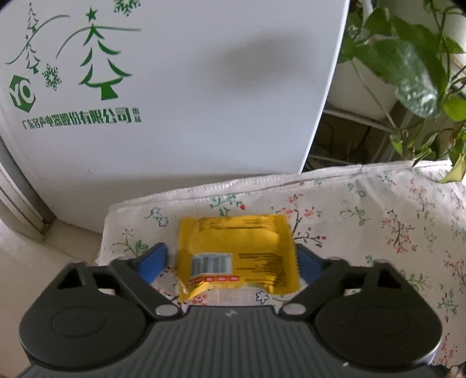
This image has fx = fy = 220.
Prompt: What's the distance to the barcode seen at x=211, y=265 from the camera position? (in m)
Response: The camera is 0.130 m from the barcode seen at x=211, y=265.

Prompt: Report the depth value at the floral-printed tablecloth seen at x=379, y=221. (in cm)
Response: The camera is 17.4 cm from the floral-printed tablecloth seen at x=379, y=221.

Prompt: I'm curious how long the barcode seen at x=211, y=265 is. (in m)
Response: I'd put the barcode seen at x=211, y=265 at 0.026 m.

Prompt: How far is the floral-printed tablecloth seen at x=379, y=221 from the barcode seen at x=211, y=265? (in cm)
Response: Close to 16.3 cm.

